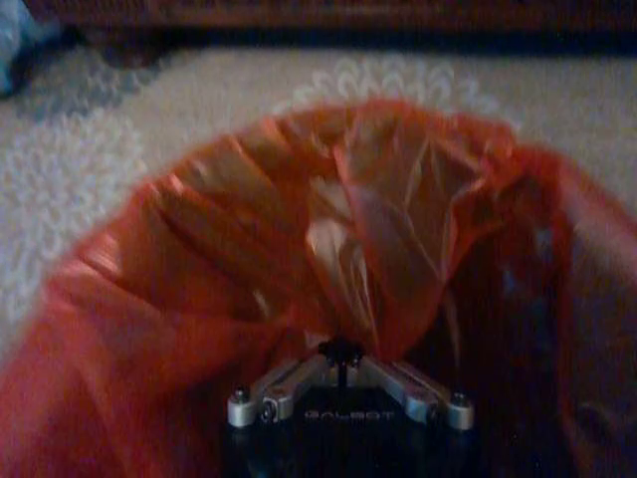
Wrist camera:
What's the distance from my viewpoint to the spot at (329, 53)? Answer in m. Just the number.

0.649

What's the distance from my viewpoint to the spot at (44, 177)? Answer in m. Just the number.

0.544

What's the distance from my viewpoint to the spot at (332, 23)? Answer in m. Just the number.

0.552

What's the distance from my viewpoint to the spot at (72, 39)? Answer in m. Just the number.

0.732

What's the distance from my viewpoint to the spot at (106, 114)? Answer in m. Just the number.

0.612

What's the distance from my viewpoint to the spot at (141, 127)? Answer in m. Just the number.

0.585

